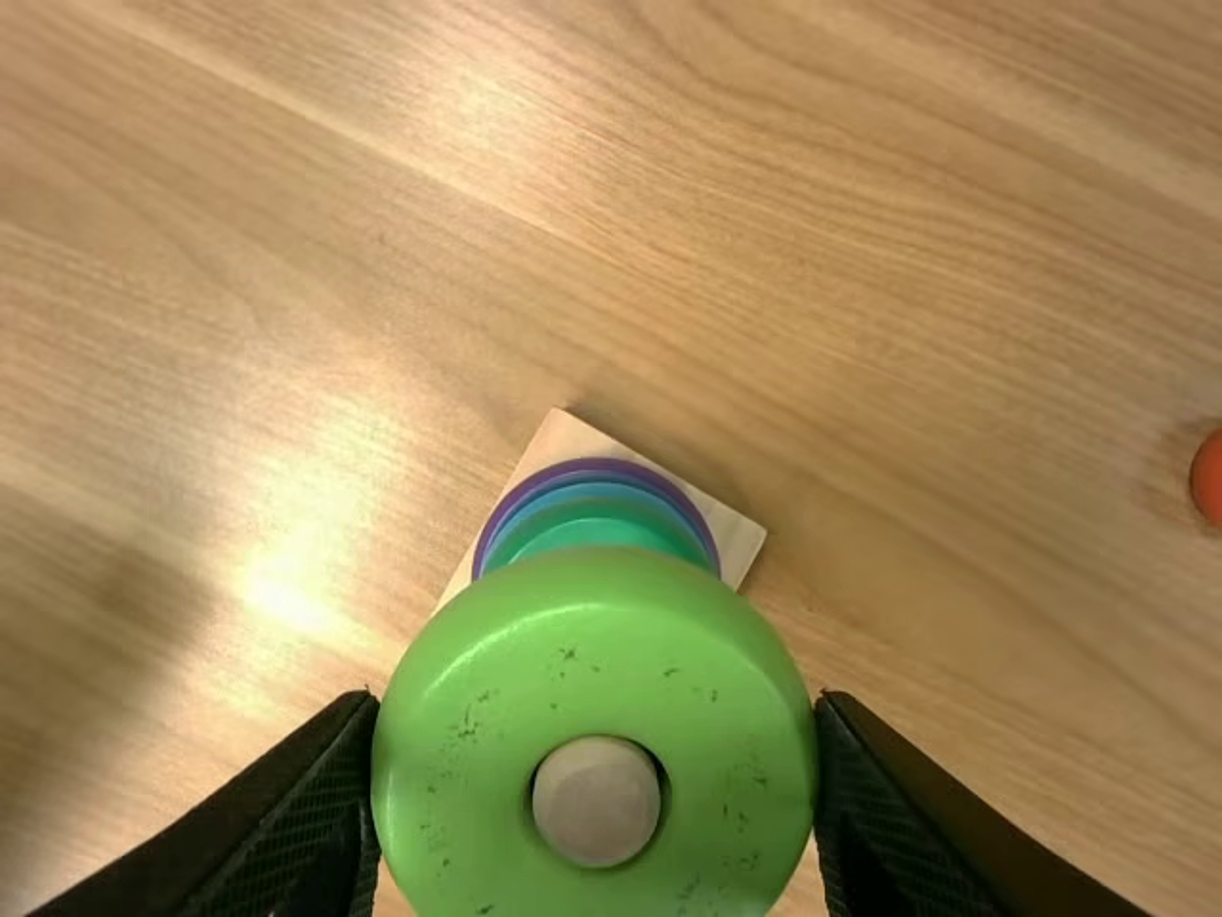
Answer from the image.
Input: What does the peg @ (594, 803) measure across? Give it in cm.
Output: 1.4 cm, roughly.
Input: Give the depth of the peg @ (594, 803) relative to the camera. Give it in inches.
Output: Roughly 3.1 in.
